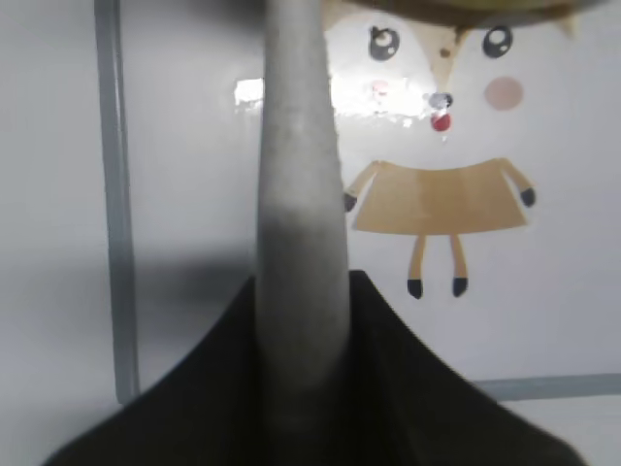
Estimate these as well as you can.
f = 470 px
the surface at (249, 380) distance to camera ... 3.2 in
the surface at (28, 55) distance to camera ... 6.3 in
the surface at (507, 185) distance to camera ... 6.6 in
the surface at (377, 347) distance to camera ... 3.3 in
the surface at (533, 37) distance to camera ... 6.3 in
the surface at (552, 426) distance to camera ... 7.3 in
